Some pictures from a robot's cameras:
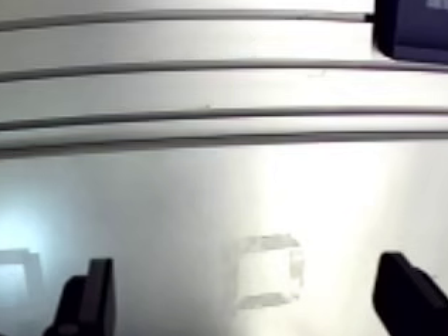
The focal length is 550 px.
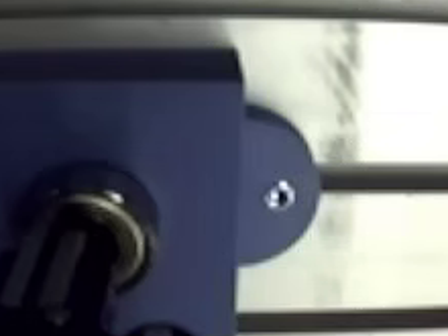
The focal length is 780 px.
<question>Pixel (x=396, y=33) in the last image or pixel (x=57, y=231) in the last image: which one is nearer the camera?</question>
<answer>pixel (x=57, y=231) in the last image</answer>
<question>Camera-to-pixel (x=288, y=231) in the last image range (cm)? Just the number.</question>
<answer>21.1</answer>
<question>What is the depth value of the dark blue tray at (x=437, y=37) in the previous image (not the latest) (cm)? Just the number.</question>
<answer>54.8</answer>
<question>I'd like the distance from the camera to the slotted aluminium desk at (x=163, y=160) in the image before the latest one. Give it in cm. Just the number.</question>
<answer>54.1</answer>
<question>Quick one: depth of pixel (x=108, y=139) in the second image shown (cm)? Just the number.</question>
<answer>18.2</answer>
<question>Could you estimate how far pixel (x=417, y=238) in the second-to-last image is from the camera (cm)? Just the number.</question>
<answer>64.3</answer>
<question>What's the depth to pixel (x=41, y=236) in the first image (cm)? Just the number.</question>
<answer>54.6</answer>
